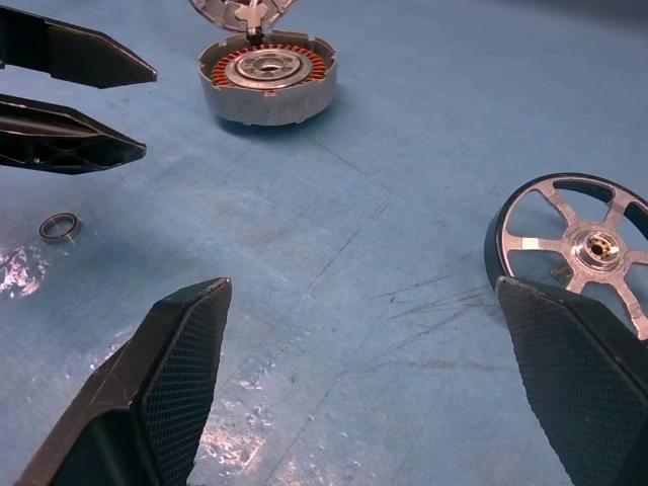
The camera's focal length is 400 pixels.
The distance between the lens and pixel 225,120 is 29 centimetres.
The 3D distance between pixel 33,353 and pixel 470,367 comes to 19 centimetres.
When pixel 531,219 and pixel 311,369 are compared by camera distance, the farther is pixel 531,219.
Of the pair pixel 133,192 and pixel 498,228, the one farther out is pixel 133,192.
